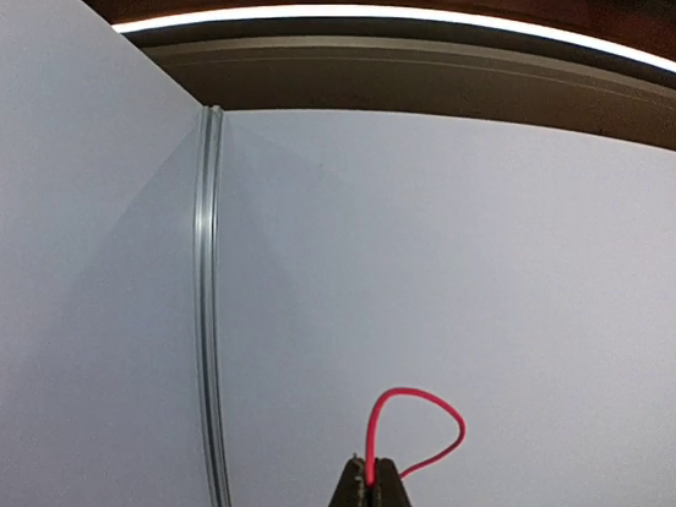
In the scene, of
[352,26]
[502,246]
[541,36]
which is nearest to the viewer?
[502,246]

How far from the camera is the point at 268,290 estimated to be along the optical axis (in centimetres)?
67.8

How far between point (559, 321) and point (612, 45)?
2281mm

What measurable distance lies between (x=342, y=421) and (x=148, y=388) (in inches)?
13.44

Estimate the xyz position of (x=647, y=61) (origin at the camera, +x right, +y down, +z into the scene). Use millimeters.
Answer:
(1983, -1275, 1957)

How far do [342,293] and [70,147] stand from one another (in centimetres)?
46.4

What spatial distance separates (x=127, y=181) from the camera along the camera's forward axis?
0.437m

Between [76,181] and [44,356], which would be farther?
[76,181]

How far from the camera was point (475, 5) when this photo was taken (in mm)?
2124

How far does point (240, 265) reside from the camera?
0.678 m

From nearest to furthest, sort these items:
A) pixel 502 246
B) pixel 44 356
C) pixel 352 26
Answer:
pixel 44 356
pixel 502 246
pixel 352 26

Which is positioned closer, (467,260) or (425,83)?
(467,260)

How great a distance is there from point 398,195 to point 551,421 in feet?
1.675

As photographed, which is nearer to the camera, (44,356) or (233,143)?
(44,356)

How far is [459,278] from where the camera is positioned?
2.170 ft

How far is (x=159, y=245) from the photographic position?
1.741ft

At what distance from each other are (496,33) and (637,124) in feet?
4.506

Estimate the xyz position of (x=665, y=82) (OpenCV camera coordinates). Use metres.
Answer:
(2.603, -1.410, 2.390)

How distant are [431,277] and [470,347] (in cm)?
14.0

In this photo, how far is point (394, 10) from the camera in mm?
1997

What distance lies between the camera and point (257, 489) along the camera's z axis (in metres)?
0.690

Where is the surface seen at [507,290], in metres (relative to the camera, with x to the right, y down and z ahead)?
(0.288, 0.063, 0.658)

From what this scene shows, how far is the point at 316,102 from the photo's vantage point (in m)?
2.714
